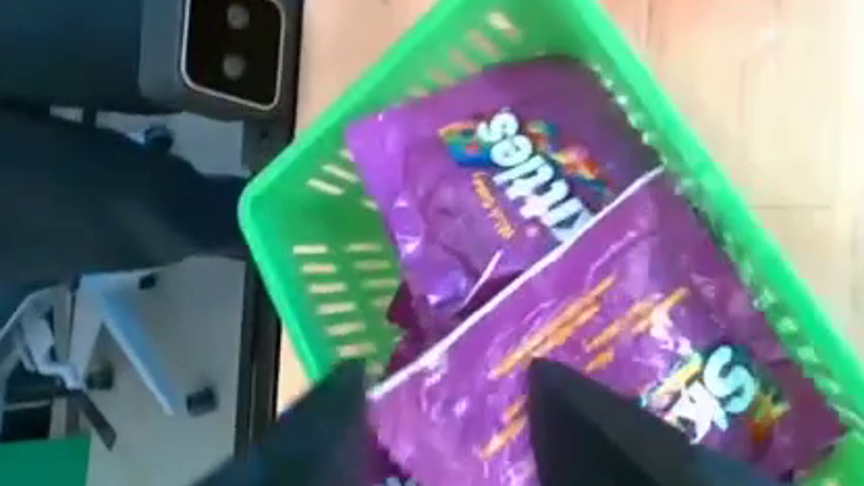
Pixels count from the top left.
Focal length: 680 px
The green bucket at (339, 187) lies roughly 11 cm from the fingertips.
